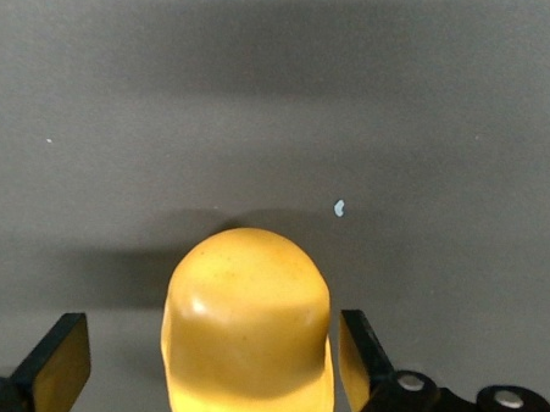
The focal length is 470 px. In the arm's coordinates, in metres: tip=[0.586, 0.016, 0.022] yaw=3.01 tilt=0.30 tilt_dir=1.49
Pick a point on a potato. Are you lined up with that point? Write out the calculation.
Potato: pixel (246, 339)
Spot straight below the gripper: (215, 345)
Error right in the image ~ 0.010 m
Error up in the image ~ 0.022 m
Image right, in the arm's axes = (cos(yaw), sin(yaw)) = (cos(3.01), sin(3.01)) = (-0.991, 0.131)
Image up, in the arm's axes = (-sin(yaw), cos(yaw)) = (-0.131, -0.991)
Move = error right * image right + error up * image up = 0.010 * (-0.991, 0.131) + 0.022 * (-0.131, -0.991) = (-0.013, -0.020) m
Target = tip + move = (0.586, 0.016) + (-0.013, -0.020) = (0.573, -0.004) m
Length of the move = sqrt((-0.013)**2 + (-0.020)**2) = 0.024 m
Lined up (within 0.02 m)? 0.024 >= 0.02, so no
